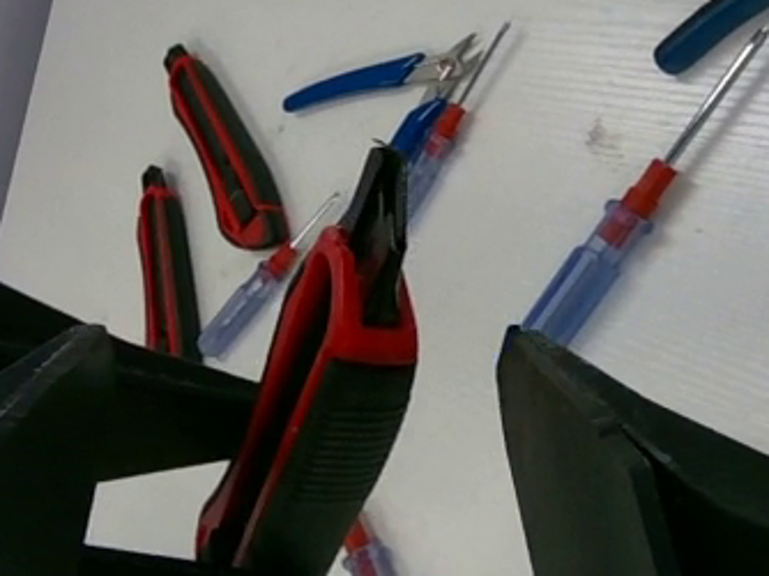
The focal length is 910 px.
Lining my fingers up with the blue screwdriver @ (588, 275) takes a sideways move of 11.4cm right.
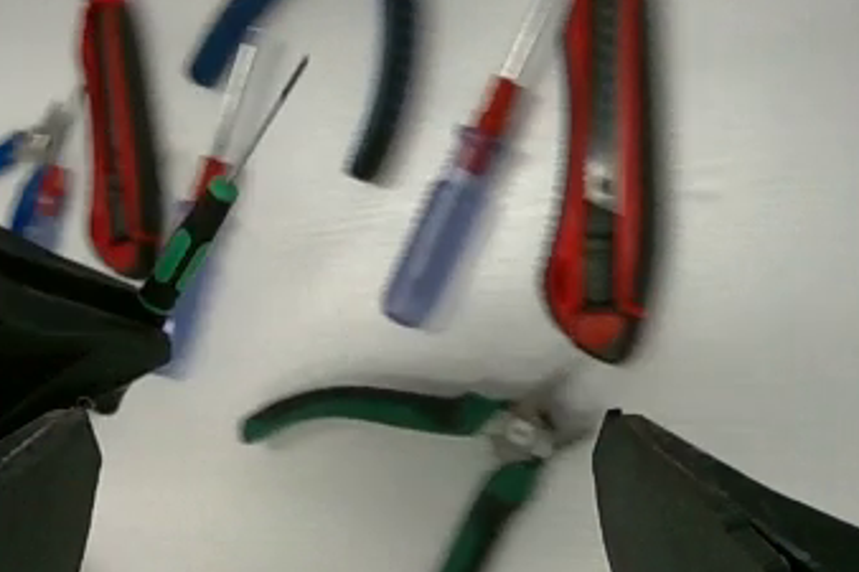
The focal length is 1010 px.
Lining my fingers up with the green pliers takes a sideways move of 6.8cm right.
